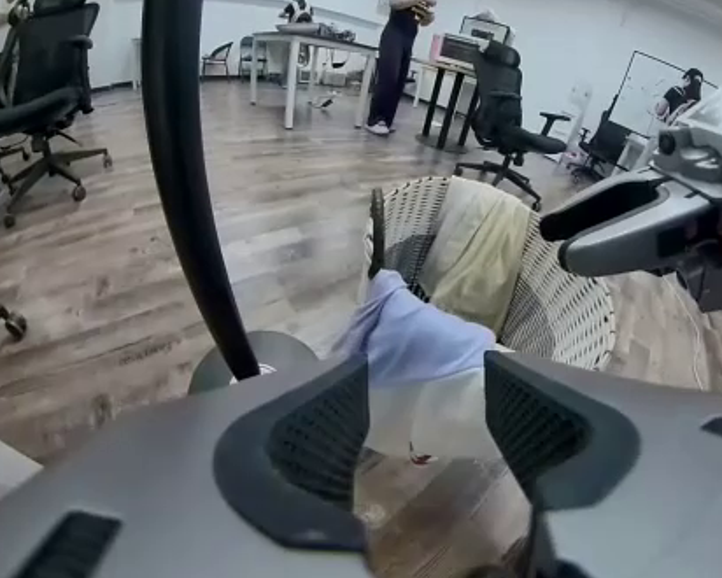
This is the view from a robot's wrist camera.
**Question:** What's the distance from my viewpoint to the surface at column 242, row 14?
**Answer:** 2.76 m

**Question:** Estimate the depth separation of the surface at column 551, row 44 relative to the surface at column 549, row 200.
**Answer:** 0.44 m

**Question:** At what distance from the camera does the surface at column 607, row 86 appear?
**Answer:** 1.79 m

